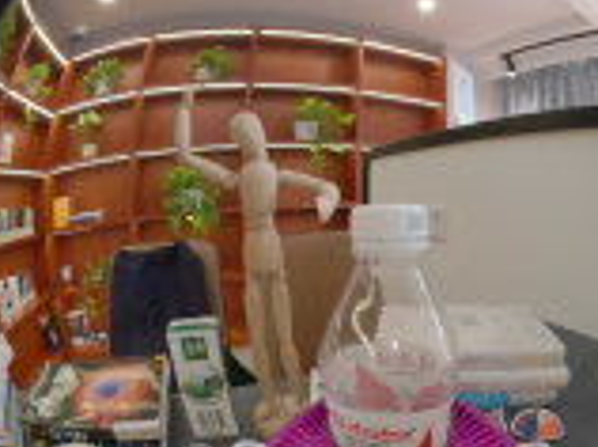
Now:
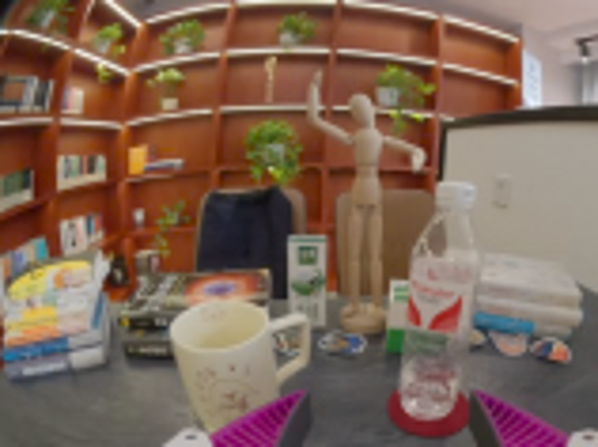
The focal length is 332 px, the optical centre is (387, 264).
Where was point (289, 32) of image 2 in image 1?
[206, 66]
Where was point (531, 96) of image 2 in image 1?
[463, 112]
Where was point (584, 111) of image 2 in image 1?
[529, 121]
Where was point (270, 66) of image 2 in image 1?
[187, 104]
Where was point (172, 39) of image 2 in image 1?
[93, 79]
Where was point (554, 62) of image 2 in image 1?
[479, 79]
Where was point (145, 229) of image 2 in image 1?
[74, 287]
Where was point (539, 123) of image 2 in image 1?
[475, 140]
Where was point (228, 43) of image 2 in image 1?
[146, 81]
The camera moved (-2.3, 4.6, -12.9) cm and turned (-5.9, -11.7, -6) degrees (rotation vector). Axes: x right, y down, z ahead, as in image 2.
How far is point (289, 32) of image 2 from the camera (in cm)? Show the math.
Same point in image 1: (206, 66)
Lens distortion: too large to triangulate
Depth by eye ≈ 181.7 cm
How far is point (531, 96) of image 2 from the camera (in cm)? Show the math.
Same point in image 1: (463, 112)
Lens distortion: too large to triangulate
Depth by eye ≈ 88.2 cm
